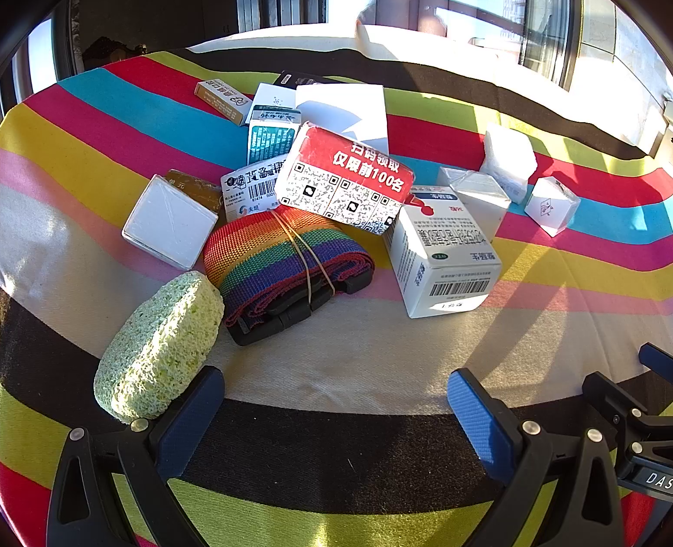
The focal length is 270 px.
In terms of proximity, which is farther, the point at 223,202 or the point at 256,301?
the point at 223,202

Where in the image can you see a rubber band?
[284,264]

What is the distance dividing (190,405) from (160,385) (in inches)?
0.51

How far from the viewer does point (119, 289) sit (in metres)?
0.117

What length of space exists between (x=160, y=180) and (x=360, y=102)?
143mm

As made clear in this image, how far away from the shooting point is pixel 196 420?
7.5cm

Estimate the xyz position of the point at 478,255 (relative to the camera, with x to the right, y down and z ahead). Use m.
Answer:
(0.063, -0.009, 0.108)

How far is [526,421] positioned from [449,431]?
41mm

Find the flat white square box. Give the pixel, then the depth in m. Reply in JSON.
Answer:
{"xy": [171, 220], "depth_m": 0.119}

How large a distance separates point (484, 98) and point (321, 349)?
1.144ft

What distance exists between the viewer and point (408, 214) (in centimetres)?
12.4

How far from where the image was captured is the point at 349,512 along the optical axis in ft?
0.235

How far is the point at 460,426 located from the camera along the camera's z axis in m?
0.094

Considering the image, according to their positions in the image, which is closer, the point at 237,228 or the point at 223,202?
the point at 237,228

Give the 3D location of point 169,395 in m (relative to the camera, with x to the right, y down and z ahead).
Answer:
(-0.056, 0.040, 0.070)

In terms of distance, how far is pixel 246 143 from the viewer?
0.209 metres

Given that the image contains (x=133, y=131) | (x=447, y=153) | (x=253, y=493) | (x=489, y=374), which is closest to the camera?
(x=253, y=493)

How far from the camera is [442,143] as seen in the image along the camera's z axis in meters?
0.254

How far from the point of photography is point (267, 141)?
146 mm
